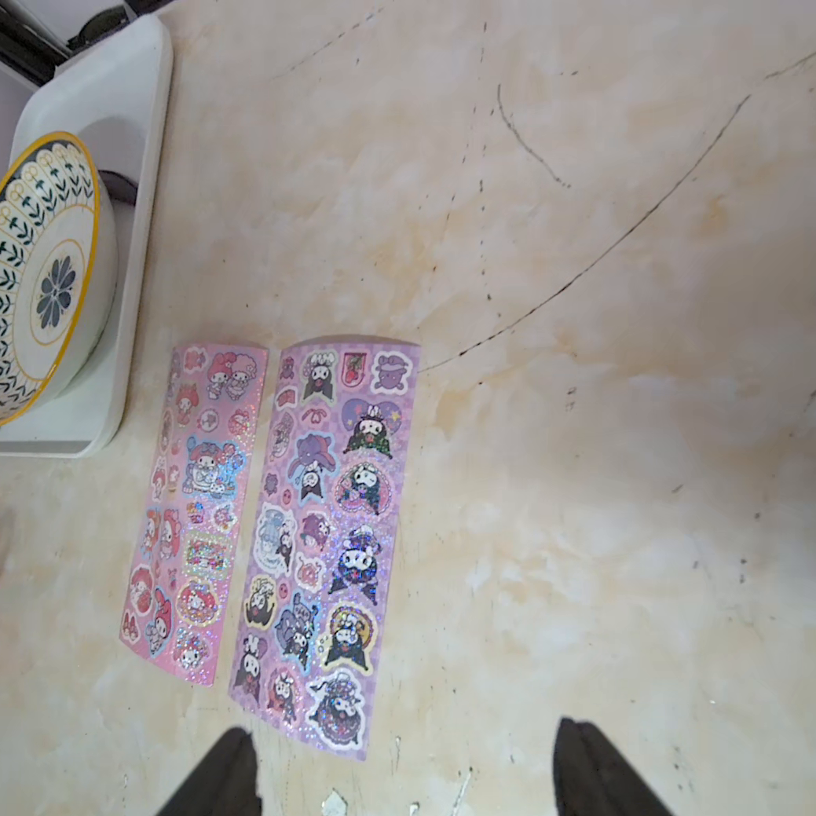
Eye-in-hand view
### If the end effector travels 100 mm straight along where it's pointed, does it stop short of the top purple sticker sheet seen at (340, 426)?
Yes.

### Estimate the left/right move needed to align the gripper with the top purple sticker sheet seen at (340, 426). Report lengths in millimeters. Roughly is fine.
Left by 34 mm.

